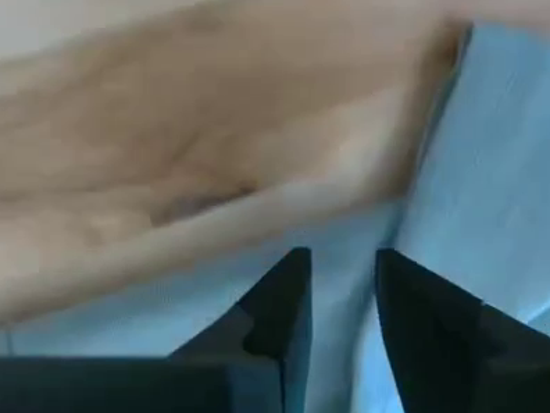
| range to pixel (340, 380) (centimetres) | 14.5 |
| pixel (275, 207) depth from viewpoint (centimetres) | 11.7 |
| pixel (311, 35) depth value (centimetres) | 9.3 |
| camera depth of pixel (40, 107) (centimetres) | 8.9 |
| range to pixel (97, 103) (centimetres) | 9.1 |
